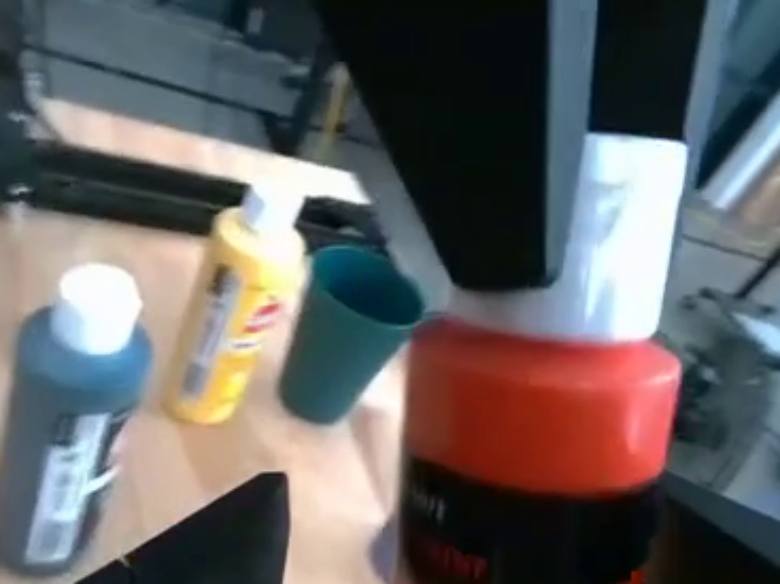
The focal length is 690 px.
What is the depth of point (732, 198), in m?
5.158
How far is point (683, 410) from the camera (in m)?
1.933
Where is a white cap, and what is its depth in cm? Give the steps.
Pixel: (98, 304)
Edges: (83, 353), (109, 265)
Span in the image = √((109 - 83)² + (353 - 265)²) = 92 px
Physical span ≈ 3.4 cm
Depth = focal length · physical span / span in the image = 690 · 3.4 / 92 = 25.5 cm
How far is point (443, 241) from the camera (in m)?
0.072
